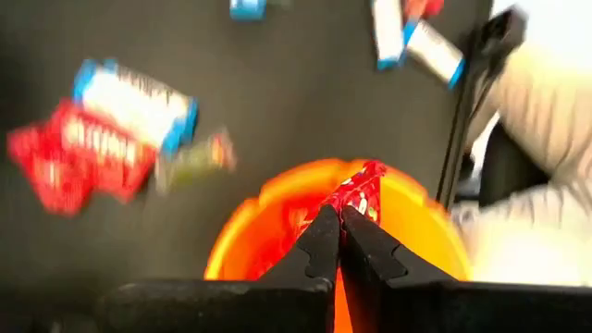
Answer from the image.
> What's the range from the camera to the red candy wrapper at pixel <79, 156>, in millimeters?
It's 247 millimeters away.
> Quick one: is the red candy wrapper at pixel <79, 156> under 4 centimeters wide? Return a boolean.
False
